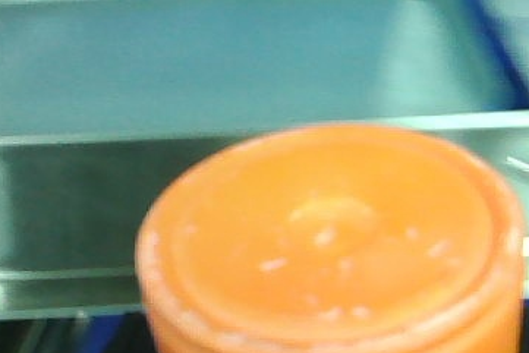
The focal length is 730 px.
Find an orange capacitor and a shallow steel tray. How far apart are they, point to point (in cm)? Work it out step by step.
Orange capacitor: at (330, 320), depth ≈ 7.3 cm
Shallow steel tray: at (197, 54), depth ≈ 43.6 cm
Offset in the image plane ≈ 11.7 cm
Depth offset = 43.6 − 7.3 = 36.3 cm
Straight-line distance = √(offset in the image plane² + depth offset²) = √(11.7² + 36.3²) = 38.1 cm
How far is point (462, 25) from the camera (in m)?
0.452
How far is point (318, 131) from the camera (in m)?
0.100
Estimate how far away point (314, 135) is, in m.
0.100
